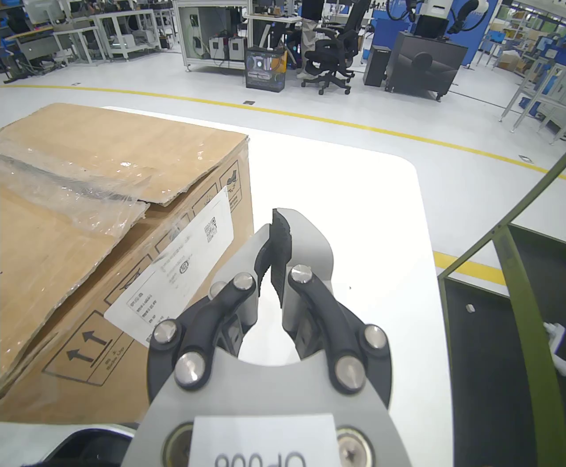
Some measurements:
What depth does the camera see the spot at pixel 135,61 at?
~348.1 centimeters
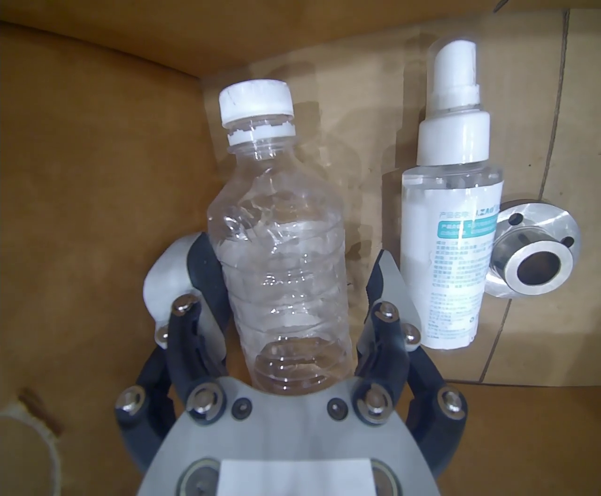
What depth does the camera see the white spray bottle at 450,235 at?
~9.4 centimeters
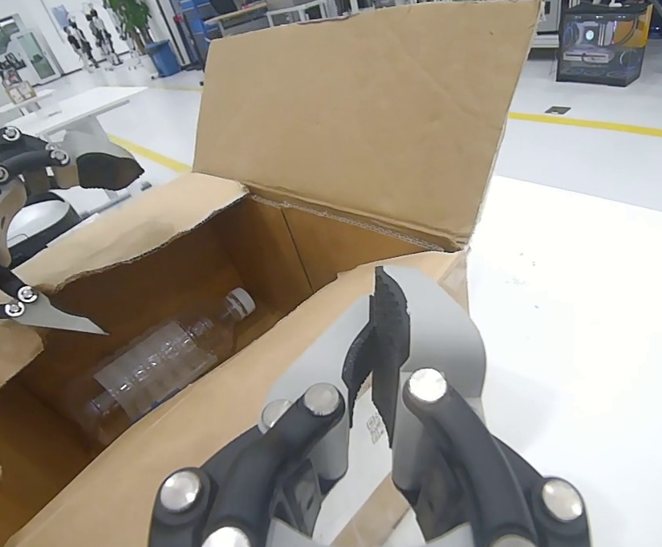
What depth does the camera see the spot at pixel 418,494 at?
~8.5 centimeters
